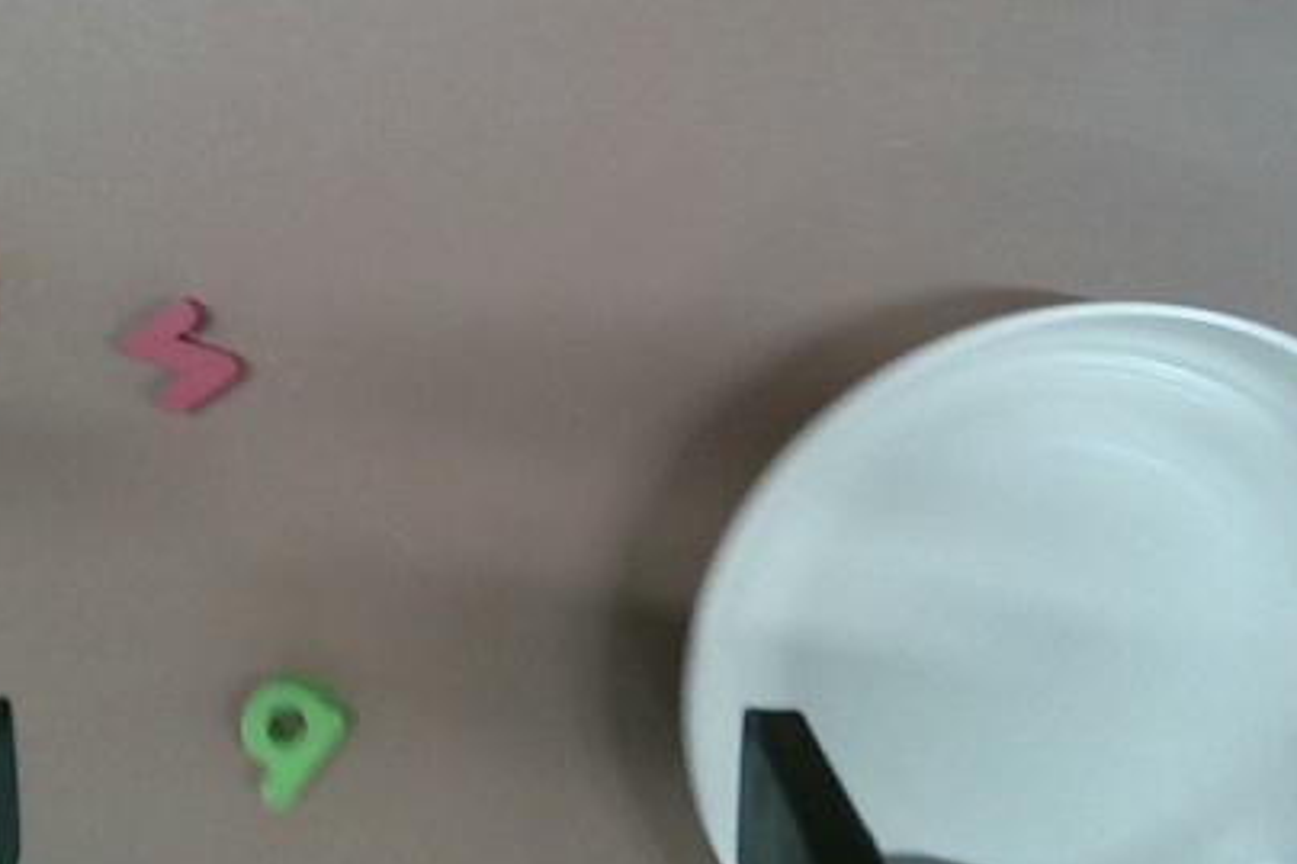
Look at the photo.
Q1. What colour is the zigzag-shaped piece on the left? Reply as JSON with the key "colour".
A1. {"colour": "pinkish red"}

Q2. How much is the width of the green looped letter at column 287, row 733? Use millimetres. Answer in a sentence.
A2. The breadth of the green looped letter at column 287, row 733 is about 27 millimetres.

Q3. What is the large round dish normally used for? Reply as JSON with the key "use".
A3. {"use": "holding or serving food"}

Q4. At what distance from the camera does the green looped letter at column 287, row 733 appear? Use millimetres. Answer in a sentence.
A4. The camera depth at the green looped letter at column 287, row 733 is 334 millimetres.

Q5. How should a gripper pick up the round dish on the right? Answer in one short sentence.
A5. Grip it gently by its raised rim and keep it level as you lift.

Q6. Looking at this photo, what's the depth of the beige plate at column 1105, row 599? Use millimetres. Answer in a sentence.
A6. The camera depth at the beige plate at column 1105, row 599 is 321 millimetres.

